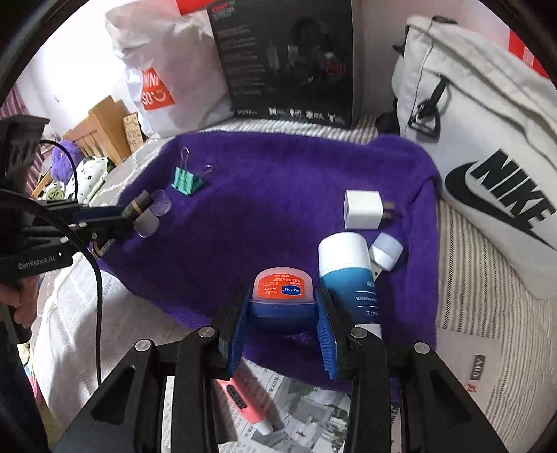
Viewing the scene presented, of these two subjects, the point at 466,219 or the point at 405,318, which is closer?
the point at 405,318

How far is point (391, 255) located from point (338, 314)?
74 mm

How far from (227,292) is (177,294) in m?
0.048

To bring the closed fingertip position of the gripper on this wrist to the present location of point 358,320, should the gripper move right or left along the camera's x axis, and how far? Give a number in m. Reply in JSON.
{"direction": "right", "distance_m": 0.040}

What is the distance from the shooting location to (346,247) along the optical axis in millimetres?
131

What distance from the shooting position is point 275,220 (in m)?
0.195

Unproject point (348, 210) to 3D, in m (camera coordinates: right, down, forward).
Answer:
(0.052, -0.021, 0.163)

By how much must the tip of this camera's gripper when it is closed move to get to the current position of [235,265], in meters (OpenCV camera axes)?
(-0.041, -0.012, 0.046)

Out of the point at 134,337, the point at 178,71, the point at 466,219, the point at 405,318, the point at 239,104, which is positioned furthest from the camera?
the point at 239,104

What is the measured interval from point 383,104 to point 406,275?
302mm

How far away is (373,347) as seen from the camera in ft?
0.213

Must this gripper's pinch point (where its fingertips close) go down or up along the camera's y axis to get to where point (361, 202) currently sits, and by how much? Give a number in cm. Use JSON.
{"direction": "up", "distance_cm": 6.3}

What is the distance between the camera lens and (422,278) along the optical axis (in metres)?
0.120

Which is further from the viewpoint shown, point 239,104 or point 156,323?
point 239,104

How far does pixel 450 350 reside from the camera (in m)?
0.107

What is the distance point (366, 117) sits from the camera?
0.999ft

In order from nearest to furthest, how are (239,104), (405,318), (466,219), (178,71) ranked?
(405,318) → (466,219) → (178,71) → (239,104)

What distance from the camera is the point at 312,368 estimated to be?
0.391ft

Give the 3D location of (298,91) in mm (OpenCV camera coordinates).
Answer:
(23, -210, 259)

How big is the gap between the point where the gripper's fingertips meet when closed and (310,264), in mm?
45

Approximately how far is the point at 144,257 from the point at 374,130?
354 mm

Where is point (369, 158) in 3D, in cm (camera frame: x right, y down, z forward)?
(8.8, -7.9, 19.5)

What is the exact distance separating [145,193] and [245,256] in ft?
0.360

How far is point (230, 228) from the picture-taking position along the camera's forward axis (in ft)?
0.647

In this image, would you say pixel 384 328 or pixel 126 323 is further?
pixel 126 323

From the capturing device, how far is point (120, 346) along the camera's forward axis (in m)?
0.142

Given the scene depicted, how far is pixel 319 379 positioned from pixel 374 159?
0.655 feet
